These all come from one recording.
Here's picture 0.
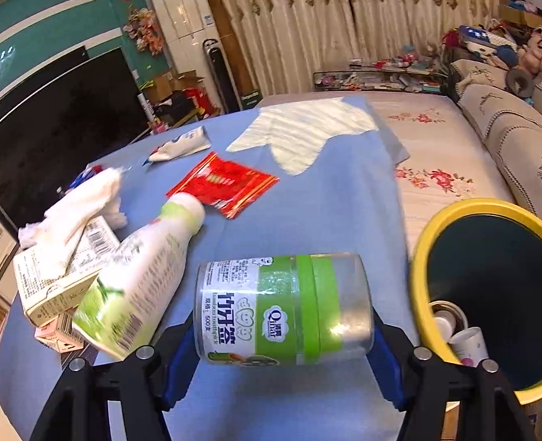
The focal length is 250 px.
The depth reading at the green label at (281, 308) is 3 in.
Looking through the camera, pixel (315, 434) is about 4 in away.
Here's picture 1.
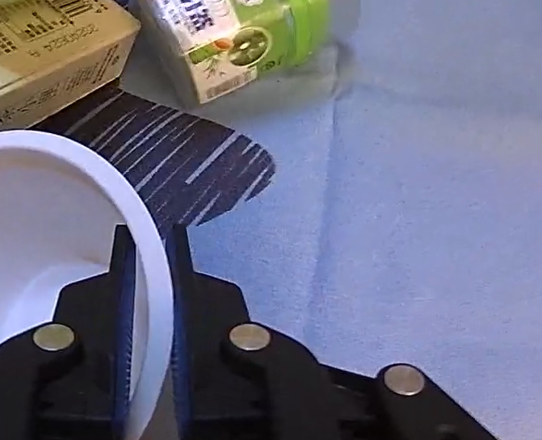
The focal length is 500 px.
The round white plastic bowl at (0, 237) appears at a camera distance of 5 in.
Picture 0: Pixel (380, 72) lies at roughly 75 in from the camera.
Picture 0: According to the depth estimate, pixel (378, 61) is 79 in from the camera.
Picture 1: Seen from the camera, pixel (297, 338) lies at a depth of 6 in.
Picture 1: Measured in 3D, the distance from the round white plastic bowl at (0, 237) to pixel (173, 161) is 3 in.
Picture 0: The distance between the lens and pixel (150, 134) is 73 in.
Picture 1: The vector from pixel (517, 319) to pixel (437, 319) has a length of 1 in.
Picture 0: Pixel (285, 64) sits 93 in from the camera.
